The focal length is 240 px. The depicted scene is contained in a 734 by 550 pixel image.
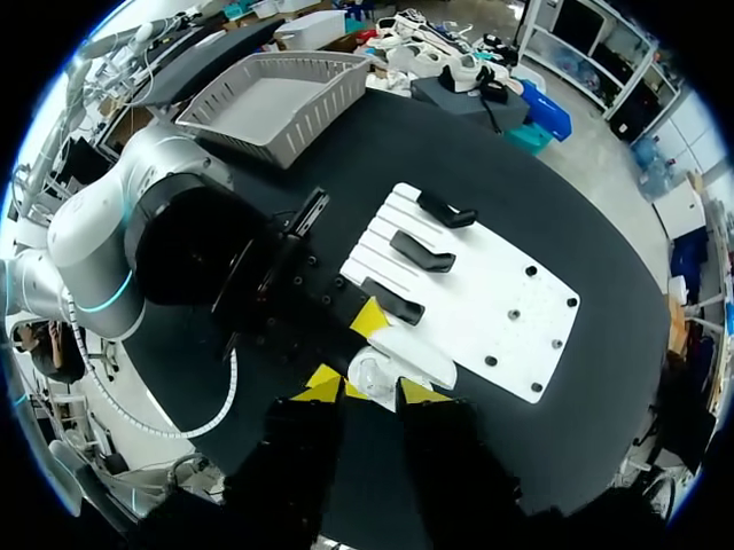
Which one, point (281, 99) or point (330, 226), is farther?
point (281, 99)

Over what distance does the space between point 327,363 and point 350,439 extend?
18.5 centimetres

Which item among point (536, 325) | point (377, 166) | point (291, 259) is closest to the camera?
point (291, 259)

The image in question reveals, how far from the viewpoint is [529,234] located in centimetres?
27.1

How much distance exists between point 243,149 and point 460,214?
349mm

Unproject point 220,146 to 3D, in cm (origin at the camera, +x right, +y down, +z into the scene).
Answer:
(-29.5, -27.7, 34.4)

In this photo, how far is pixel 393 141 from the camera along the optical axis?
1.013 ft

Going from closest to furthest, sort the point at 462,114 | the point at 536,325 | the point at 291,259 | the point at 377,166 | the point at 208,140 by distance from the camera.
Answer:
the point at 291,259 < the point at 536,325 < the point at 377,166 < the point at 208,140 < the point at 462,114

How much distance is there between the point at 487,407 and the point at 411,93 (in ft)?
2.577

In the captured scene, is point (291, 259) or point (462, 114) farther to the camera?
point (462, 114)

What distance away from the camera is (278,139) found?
25.0cm

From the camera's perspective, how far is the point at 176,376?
11.02 inches

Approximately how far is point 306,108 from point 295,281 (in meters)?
0.264

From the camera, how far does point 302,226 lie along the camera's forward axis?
0.145 meters

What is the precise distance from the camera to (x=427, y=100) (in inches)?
19.57

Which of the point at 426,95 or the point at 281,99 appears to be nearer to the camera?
the point at 281,99

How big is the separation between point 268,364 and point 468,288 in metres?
0.257

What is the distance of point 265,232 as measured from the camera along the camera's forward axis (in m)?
0.139

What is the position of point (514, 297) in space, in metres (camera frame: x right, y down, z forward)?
(0.170, 0.011, 0.253)

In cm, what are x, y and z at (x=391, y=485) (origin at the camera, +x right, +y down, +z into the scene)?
(2.6, 25.7, 23.6)

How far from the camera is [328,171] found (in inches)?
12.11

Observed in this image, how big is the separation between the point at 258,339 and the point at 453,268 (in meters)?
0.214

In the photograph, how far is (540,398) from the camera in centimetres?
23.6
